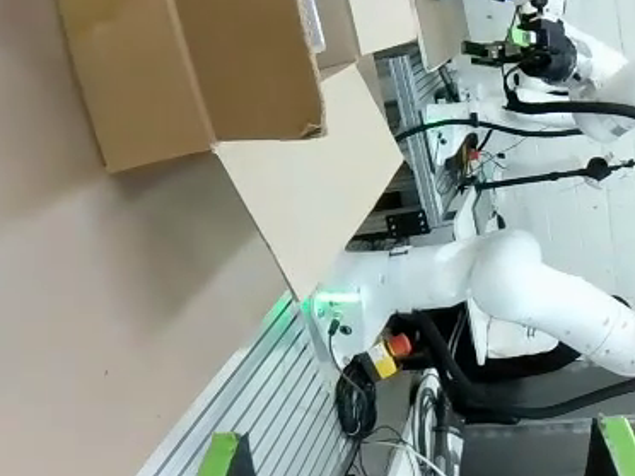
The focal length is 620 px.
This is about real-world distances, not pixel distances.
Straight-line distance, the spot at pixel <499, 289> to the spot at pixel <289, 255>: 0.562m.
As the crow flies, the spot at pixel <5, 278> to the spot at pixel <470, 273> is 0.761m.
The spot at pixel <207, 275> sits 0.565m from the camera.
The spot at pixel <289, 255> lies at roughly 0.461m from the camera.
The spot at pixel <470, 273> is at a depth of 0.975m.
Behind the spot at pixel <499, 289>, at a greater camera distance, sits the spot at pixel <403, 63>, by 1.022m.
